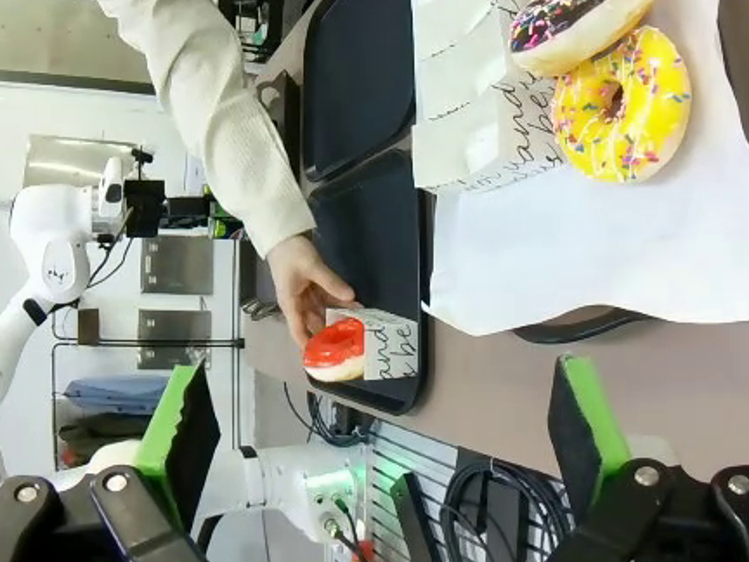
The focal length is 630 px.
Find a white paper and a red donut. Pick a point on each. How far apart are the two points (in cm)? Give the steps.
White paper: at (680, 247), depth ≈ 30.0 cm
Red donut: at (333, 351), depth ≈ 58.4 cm
Difference in the image plane ≈ 22.8 cm
Depth difference = 58.4 - 30.0 = 28.4 cm
Total distance = √(difference in the image plane² + depth difference²) = √(22.8² + 28.4²) = 36.4 cm
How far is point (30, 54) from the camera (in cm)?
404.7
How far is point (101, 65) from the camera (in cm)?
424.9
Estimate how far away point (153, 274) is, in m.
4.260
